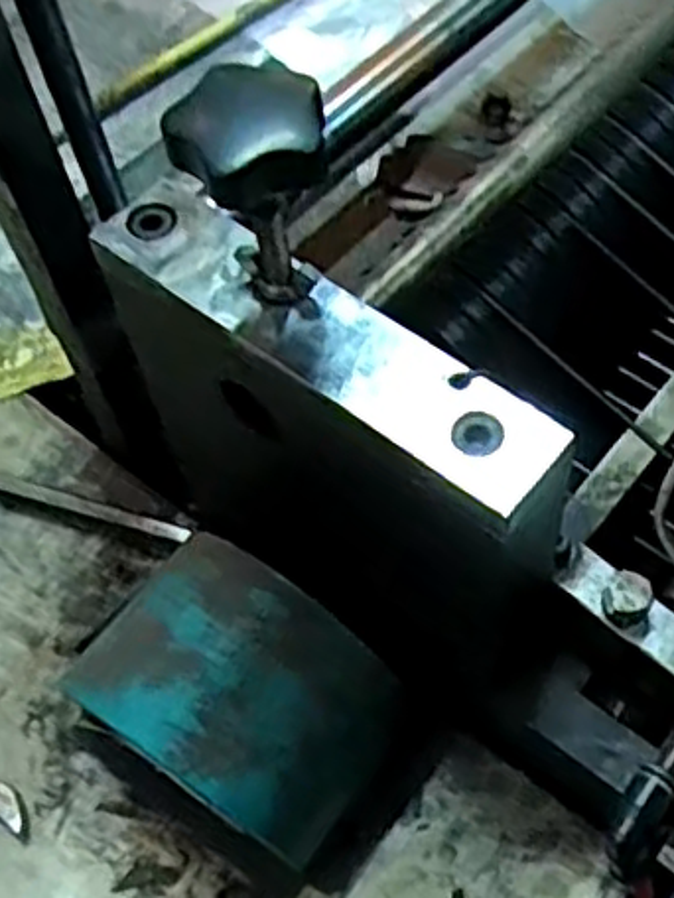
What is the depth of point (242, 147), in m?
0.25
